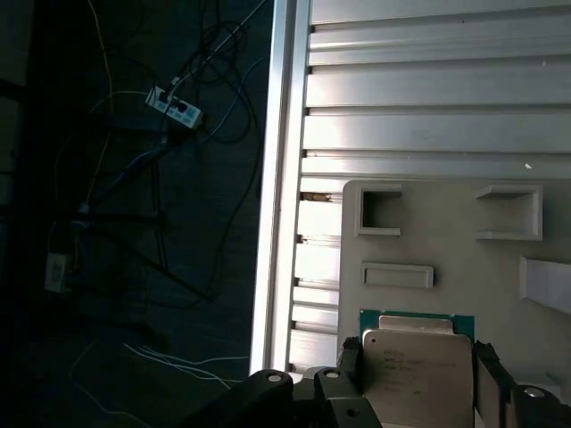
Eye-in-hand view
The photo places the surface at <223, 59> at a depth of 1.35 m.
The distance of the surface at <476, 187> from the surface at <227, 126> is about 1.15 m.
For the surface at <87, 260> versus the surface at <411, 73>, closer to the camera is the surface at <411, 73>.
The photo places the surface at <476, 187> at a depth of 0.28 m.
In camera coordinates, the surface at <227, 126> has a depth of 1.32 m.
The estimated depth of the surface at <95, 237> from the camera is 1.49 m.
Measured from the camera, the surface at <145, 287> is 1.38 m away.
